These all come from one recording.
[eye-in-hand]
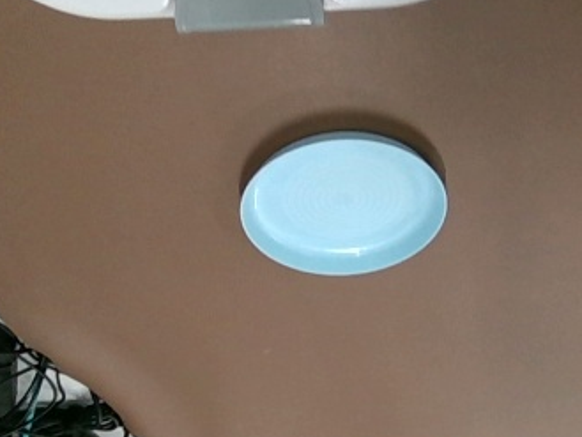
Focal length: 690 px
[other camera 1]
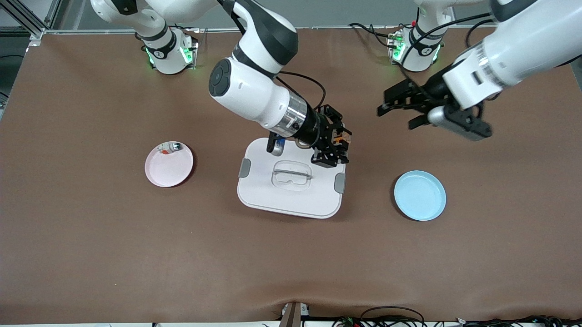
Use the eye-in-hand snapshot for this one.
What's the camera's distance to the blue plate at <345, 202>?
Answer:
approximately 64.4cm
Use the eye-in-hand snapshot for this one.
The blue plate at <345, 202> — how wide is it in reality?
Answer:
approximately 18.8cm
